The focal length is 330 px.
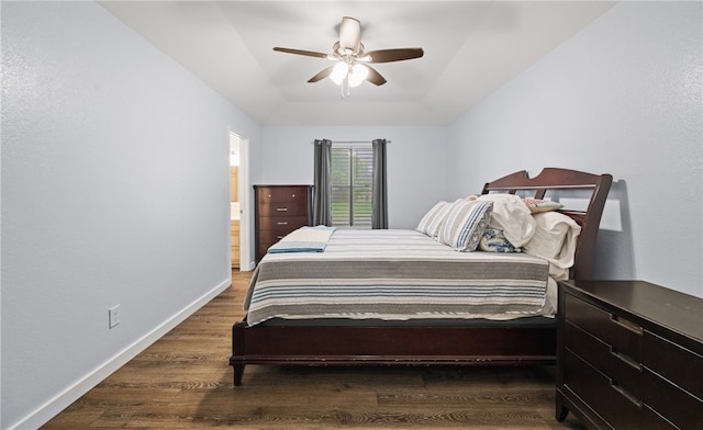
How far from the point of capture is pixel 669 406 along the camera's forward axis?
106 centimetres

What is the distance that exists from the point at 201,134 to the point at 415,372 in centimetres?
284

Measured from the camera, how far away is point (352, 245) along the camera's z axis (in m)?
2.43

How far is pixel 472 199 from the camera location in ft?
9.37

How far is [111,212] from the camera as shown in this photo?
2.07 meters

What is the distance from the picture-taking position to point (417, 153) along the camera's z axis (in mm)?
5348

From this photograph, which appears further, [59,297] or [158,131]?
[158,131]

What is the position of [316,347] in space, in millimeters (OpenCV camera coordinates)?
(-200, 766, 1929)

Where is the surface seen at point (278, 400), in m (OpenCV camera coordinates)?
(-0.39, 1.00, 1.79)

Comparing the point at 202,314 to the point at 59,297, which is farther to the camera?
the point at 202,314

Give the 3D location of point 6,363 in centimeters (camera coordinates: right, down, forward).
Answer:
(-149, 64, 144)

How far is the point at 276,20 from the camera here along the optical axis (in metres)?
2.50

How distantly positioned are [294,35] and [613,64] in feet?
7.35

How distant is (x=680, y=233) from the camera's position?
163cm

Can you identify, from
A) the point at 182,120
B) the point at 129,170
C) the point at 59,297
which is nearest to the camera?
the point at 59,297

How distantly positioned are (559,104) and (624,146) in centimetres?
74

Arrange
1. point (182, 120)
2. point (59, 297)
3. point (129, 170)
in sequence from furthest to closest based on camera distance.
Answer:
point (182, 120) → point (129, 170) → point (59, 297)

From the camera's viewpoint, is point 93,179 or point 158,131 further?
point 158,131

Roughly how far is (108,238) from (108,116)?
743mm

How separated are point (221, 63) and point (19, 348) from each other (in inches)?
99.1

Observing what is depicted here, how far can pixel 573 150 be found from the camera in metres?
2.39

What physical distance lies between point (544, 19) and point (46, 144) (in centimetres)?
304

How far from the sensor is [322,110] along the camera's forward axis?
4816mm
